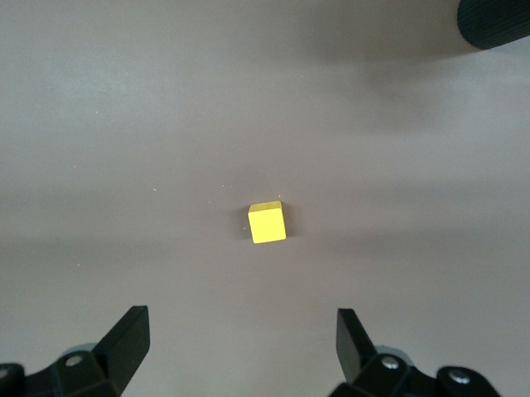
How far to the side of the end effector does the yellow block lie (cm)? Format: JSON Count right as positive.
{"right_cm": 1.2}
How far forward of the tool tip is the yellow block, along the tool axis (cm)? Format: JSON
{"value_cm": 30.5}
